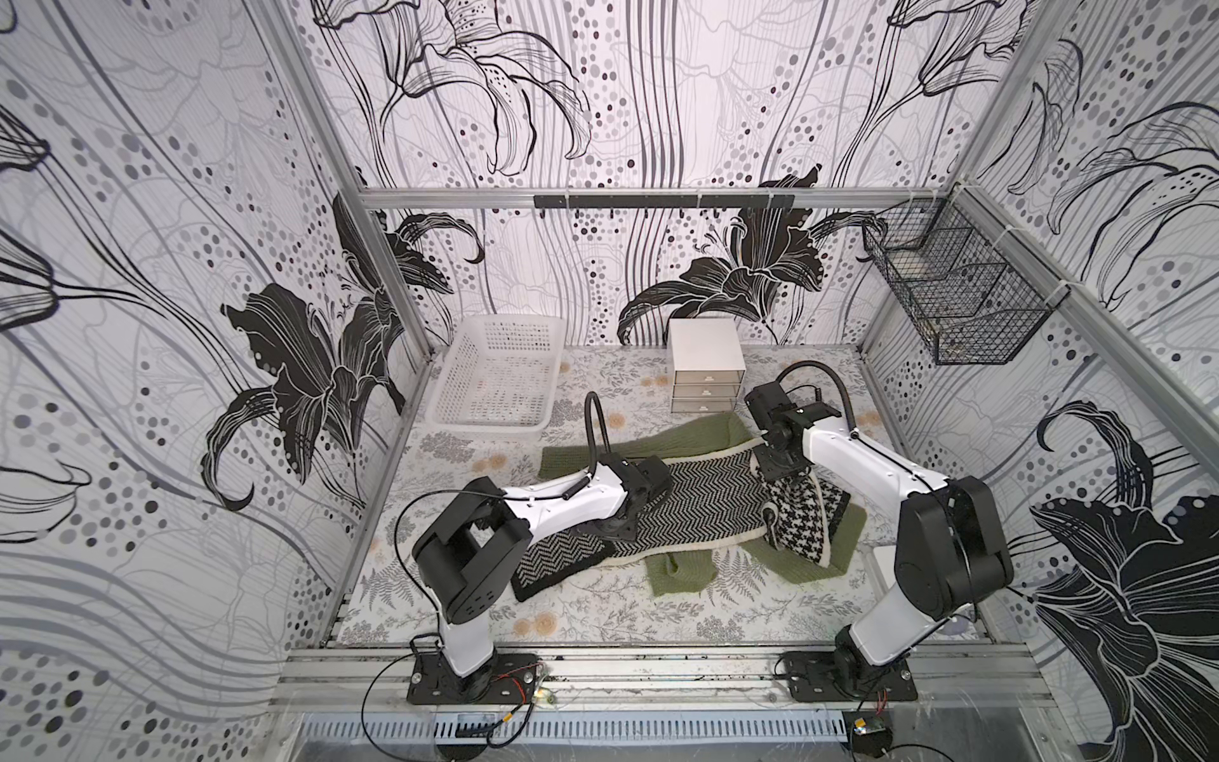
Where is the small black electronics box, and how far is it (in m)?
(868, 732), 0.722 m
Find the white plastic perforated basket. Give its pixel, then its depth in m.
(494, 373), 1.169 m
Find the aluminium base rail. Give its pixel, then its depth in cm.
(935, 672), 76.4 cm
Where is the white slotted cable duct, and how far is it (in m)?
(466, 728), 0.739 m
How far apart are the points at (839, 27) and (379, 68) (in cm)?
75.1
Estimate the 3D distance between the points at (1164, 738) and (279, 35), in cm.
156.2
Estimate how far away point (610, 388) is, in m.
1.151
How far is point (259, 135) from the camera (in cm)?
70.2
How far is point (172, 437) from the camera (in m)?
0.572
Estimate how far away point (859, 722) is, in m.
0.720
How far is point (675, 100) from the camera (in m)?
0.818
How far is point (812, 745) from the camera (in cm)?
69.3
